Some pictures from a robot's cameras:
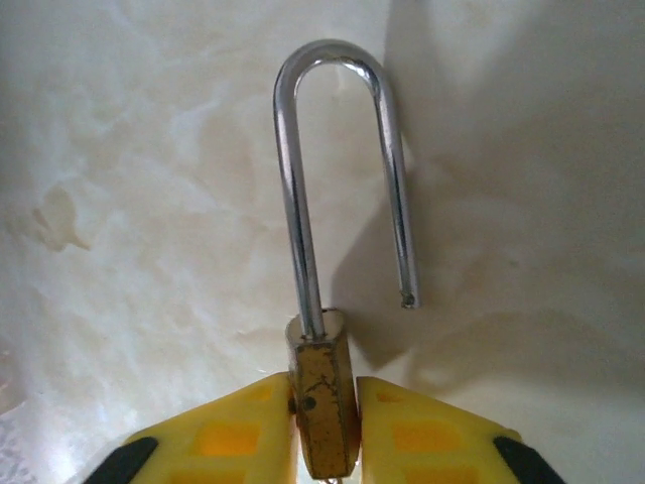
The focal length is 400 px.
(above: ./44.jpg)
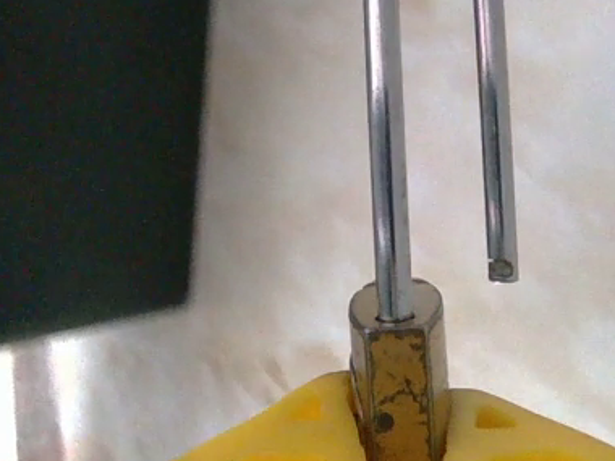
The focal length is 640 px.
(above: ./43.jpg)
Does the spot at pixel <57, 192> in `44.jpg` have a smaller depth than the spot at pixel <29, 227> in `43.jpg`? yes
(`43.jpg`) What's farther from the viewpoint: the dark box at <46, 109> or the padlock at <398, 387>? the dark box
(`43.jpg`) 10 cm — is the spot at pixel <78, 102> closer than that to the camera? no
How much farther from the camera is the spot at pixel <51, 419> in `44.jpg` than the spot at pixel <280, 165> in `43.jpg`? 5.2 cm
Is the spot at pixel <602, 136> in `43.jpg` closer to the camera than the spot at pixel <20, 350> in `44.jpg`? yes
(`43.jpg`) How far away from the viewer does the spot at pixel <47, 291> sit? 20.0 cm
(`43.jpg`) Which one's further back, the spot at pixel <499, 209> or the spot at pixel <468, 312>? the spot at pixel <468, 312>
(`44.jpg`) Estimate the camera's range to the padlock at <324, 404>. 7.8 cm
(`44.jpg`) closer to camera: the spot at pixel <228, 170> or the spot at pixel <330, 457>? the spot at pixel <330, 457>
